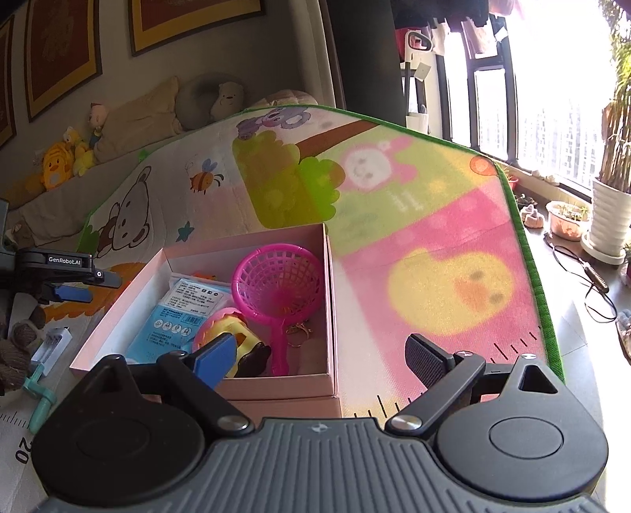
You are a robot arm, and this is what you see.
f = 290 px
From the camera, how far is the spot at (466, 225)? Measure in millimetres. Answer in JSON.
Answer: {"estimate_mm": 297}
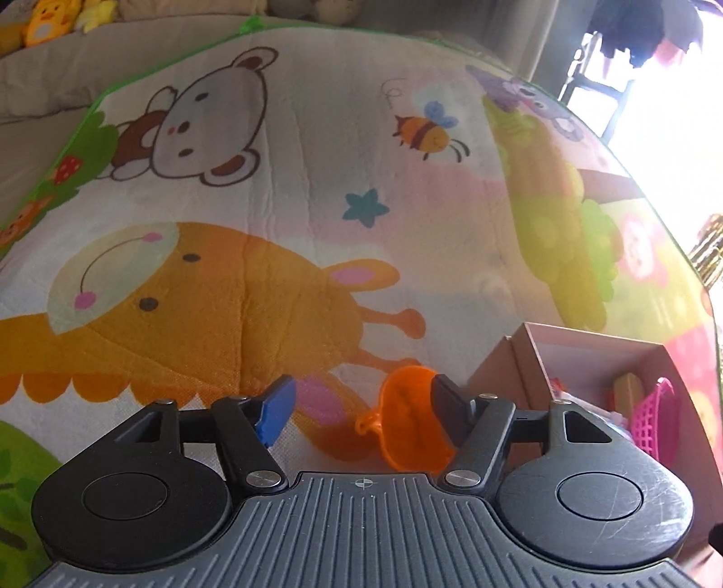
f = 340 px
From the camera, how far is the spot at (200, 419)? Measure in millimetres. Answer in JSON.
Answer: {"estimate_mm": 83}
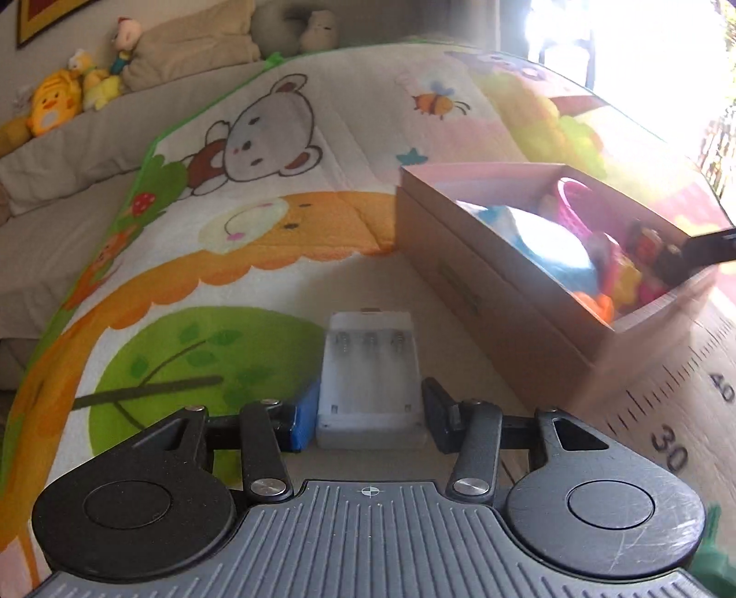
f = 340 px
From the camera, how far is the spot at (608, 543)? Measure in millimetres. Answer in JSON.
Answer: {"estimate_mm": 37}
